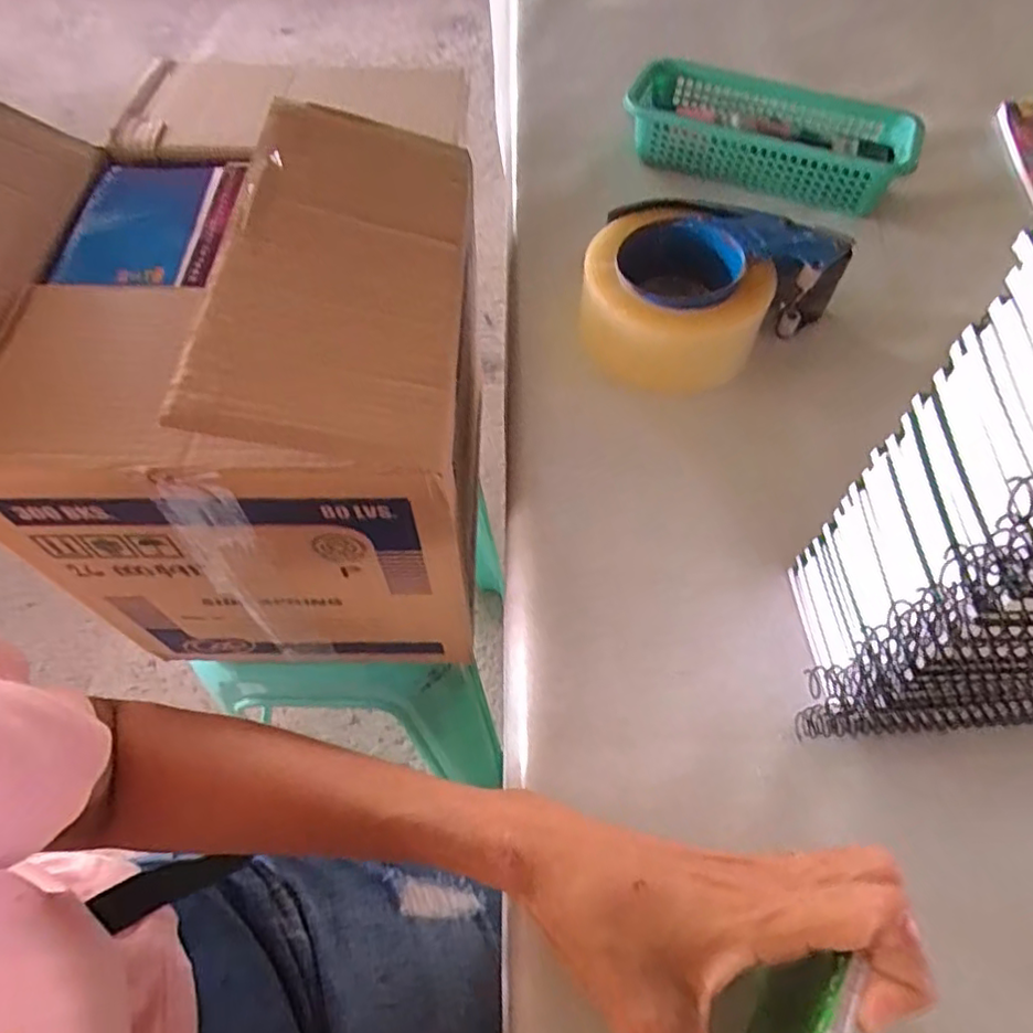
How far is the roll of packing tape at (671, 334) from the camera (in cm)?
44.1
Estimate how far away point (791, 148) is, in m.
0.517
